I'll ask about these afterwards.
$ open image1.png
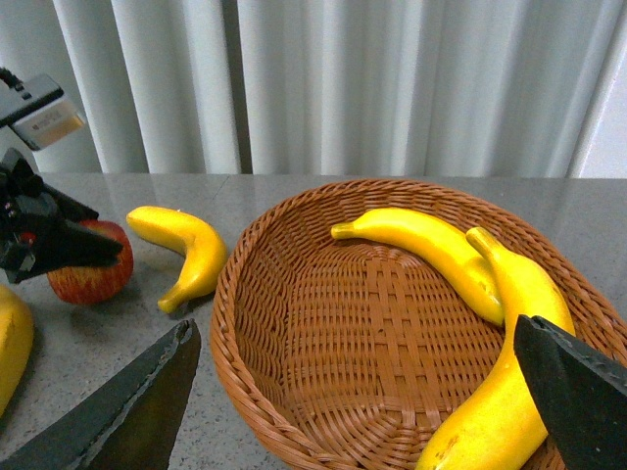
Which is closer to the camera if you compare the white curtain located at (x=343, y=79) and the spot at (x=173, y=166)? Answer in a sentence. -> From the camera's viewpoint, the closer of the white curtain located at (x=343, y=79) and the spot at (x=173, y=166) is the white curtain located at (x=343, y=79).
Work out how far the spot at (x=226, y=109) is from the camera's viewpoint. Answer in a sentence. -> In camera coordinates, the spot at (x=226, y=109) has a depth of 23.7 in.
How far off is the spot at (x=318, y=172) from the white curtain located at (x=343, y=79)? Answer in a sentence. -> The Euclidean distance from the white curtain located at (x=343, y=79) to the spot at (x=318, y=172) measures 6.2 in.
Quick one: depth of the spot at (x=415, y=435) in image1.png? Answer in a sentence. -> The camera sees the spot at (x=415, y=435) in image1.png at a depth of 9.0 in.
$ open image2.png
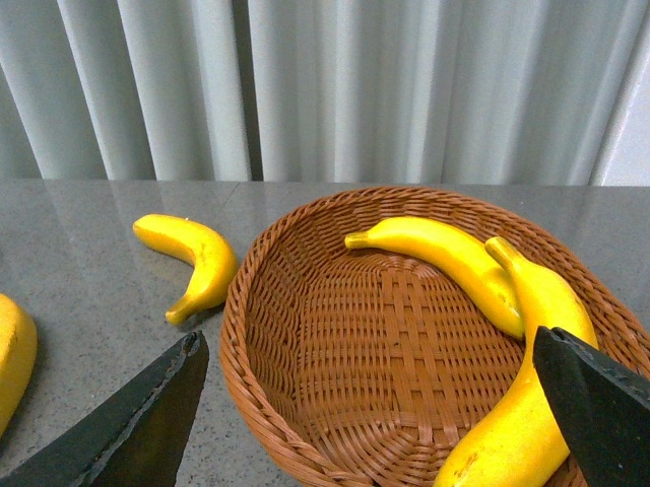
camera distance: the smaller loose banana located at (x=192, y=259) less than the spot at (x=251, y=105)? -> yes
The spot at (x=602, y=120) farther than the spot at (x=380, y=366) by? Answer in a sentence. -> Taking the spot at (x=380, y=366) as the reference, the spot at (x=602, y=120) is farther away by 11.8 in.
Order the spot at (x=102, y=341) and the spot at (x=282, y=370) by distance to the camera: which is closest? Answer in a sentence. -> From the camera's viewpoint, the closer of the spot at (x=102, y=341) and the spot at (x=282, y=370) is the spot at (x=282, y=370).
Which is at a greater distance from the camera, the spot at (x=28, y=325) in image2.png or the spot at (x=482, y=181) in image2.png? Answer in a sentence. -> Of the spot at (x=28, y=325) in image2.png and the spot at (x=482, y=181) in image2.png, the more distant from the viewpoint is the spot at (x=482, y=181) in image2.png.
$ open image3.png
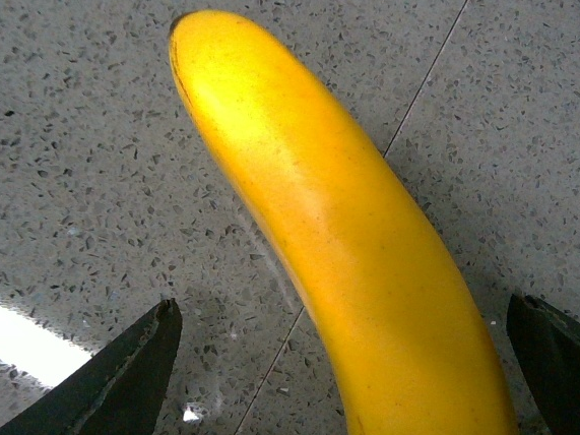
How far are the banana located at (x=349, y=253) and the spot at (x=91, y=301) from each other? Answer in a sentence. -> The vector from the banana located at (x=349, y=253) to the spot at (x=91, y=301) has a length of 3.0 in.
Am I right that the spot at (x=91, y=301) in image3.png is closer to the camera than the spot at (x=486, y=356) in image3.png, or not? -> no
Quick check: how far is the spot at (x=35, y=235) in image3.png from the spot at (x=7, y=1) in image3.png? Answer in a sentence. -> The real-world distance between the spot at (x=35, y=235) in image3.png and the spot at (x=7, y=1) in image3.png is approximately 3.0 in.
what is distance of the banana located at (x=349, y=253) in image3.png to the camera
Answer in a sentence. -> The depth of the banana located at (x=349, y=253) in image3.png is 3.2 in.
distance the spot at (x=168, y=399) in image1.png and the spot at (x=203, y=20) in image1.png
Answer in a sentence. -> The distance separating the spot at (x=168, y=399) in image1.png and the spot at (x=203, y=20) in image1.png is roughly 22.6 in.
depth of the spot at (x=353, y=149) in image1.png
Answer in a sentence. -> The spot at (x=353, y=149) in image1.png appears at a camera distance of 25.4 in.
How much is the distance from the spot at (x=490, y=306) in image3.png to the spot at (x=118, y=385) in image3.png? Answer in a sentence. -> Between the spot at (x=490, y=306) in image3.png and the spot at (x=118, y=385) in image3.png, the distance is 4.1 in.
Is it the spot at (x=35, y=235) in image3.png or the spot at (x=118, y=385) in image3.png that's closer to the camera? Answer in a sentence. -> Between the spot at (x=35, y=235) in image3.png and the spot at (x=118, y=385) in image3.png, the one closer to the camera is the spot at (x=118, y=385) in image3.png.
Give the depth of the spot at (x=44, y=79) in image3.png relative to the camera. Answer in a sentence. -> In camera coordinates, the spot at (x=44, y=79) in image3.png has a depth of 4.9 in.
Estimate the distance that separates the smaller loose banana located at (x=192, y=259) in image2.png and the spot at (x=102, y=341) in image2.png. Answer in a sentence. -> The distance separating the smaller loose banana located at (x=192, y=259) in image2.png and the spot at (x=102, y=341) in image2.png is roughly 4.1 in.
